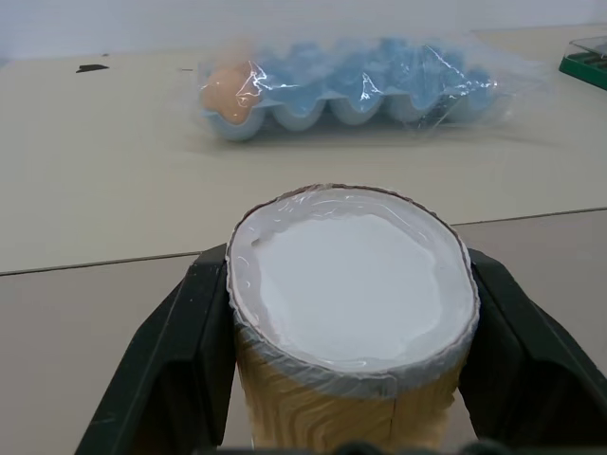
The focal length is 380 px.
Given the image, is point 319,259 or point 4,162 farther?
point 4,162

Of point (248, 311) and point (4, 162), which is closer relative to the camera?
point (248, 311)

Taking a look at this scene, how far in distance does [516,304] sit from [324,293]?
35 mm

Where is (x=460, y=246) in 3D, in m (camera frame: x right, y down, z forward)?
(0.033, 0.004, 0.079)

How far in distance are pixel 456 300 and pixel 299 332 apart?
30 mm

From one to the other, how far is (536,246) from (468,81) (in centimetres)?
16.0

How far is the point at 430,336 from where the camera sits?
0.213ft

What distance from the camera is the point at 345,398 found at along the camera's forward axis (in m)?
0.06

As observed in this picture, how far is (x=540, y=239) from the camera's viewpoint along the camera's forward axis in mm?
207

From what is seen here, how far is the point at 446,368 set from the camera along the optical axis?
0.210 feet

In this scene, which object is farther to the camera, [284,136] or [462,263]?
[284,136]

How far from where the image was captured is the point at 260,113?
0.29 meters

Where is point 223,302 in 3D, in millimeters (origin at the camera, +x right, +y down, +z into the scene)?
(-16, 14, 73)

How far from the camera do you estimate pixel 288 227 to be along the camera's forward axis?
0.09 m

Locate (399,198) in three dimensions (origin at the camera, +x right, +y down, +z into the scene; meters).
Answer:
(0.023, -0.008, 0.091)

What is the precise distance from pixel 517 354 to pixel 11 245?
24.9 centimetres

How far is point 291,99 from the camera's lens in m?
0.28

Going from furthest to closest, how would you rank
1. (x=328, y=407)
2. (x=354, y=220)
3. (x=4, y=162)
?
(x=4, y=162)
(x=354, y=220)
(x=328, y=407)

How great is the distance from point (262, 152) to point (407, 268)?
9.01 inches

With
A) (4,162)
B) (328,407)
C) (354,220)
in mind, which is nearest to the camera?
(328,407)

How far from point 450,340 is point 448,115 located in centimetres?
28.2

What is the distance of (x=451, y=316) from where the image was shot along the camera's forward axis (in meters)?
0.07

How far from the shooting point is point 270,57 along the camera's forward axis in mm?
350
